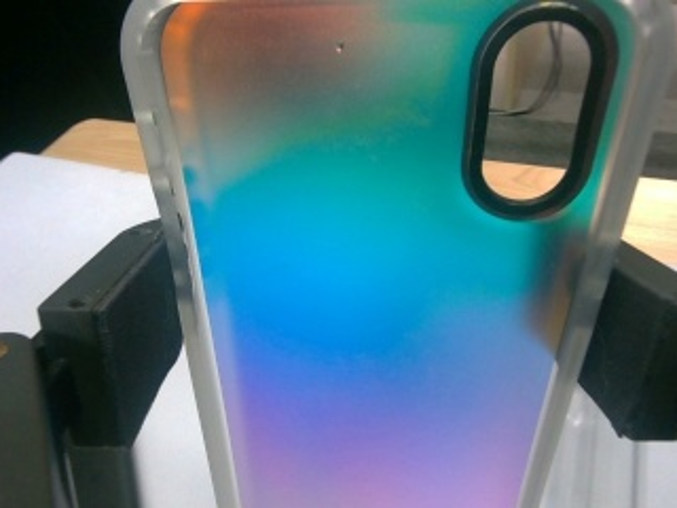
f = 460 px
viewer distance to the iridescent case at (375,263) (centimeters): 7.6
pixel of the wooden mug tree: Wooden mug tree not visible
camera depth of point (364,356) (centimeters): 8.5
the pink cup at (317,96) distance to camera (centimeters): Pink cup not visible
range to point (614,483) (centimeters): 21.3
